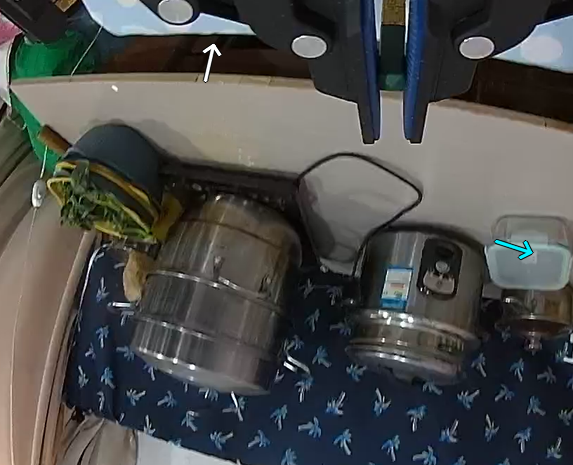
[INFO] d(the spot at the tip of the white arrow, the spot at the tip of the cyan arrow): 28 in
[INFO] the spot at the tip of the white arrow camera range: 33 in
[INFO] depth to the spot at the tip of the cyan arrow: 24 in
